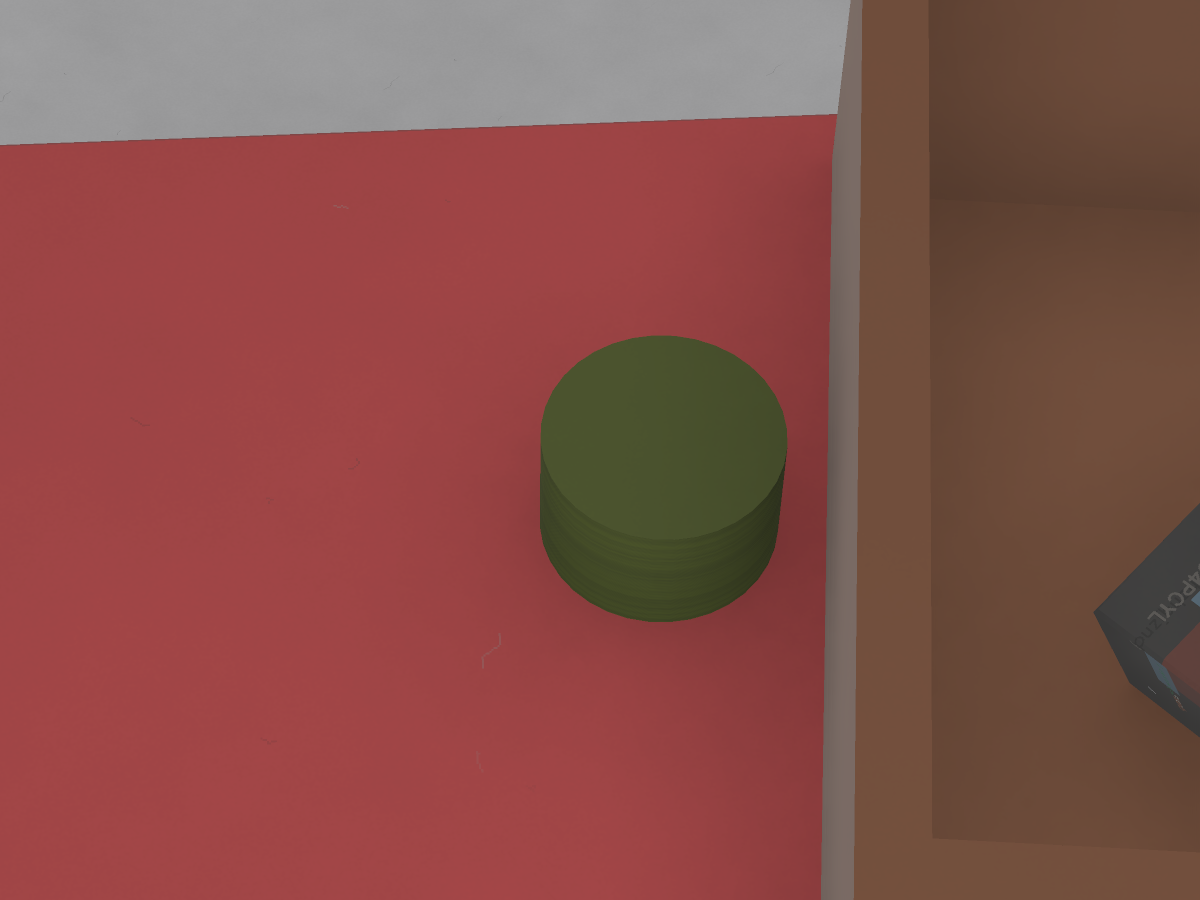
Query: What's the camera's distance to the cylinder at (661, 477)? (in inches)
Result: Its depth is about 24.1 inches.
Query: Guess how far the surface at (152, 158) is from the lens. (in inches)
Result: It's about 26.9 inches away.
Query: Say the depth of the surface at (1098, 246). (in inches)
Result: Looks like 26.5 inches.
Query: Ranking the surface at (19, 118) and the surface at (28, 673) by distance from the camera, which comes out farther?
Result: The surface at (19, 118).
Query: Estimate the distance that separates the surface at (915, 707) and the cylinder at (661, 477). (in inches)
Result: My estimate is 3.7 inches.
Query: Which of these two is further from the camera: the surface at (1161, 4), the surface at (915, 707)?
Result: Looks like the surface at (1161, 4).
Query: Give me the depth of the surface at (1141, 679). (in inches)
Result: Looks like 23.9 inches.
